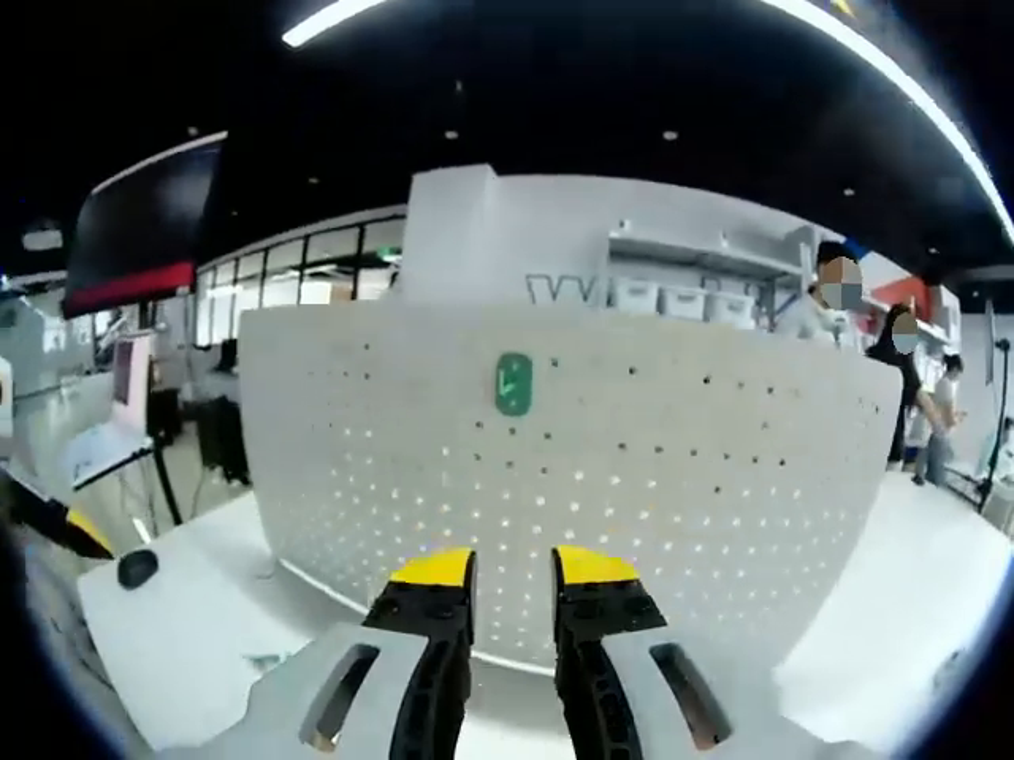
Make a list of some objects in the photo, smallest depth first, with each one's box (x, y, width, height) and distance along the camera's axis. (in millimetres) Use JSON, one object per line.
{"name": "white pegboard", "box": [239, 302, 661, 366], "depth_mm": 197}
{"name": "green plastic object", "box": [494, 353, 38, 63], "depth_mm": 230}
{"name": "white storage bin", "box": [707, 291, 50, 38], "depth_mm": 1764}
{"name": "white storage bin", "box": [661, 287, 47, 34], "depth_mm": 1843}
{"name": "metal shelf", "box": [608, 231, 195, 56], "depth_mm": 1851}
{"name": "white storage bin", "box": [612, 277, 47, 37], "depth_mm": 1914}
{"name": "black chair", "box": [214, 339, 24, 33], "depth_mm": 2003}

